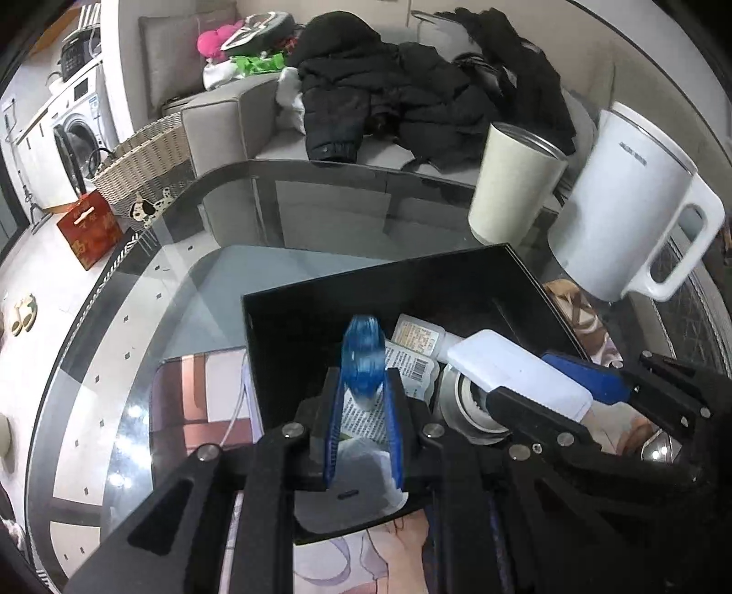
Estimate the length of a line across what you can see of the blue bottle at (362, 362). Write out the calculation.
Actual size ~ 1.8 cm
Edges: (341, 362), (384, 362)
Size in the image = 384 - 341 = 43 px
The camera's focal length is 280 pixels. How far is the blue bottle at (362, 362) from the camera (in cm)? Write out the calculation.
Depth = focal length * actual size / size in the image = 280 * 1.8 / 43 = 11.7 cm
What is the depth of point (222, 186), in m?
0.357
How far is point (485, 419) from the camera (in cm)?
13.2
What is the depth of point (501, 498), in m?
0.058
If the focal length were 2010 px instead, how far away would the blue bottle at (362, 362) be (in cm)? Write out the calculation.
Depth = focal length * actual size / size in the image = 2010 * 1.8 / 43 = 84.1 cm
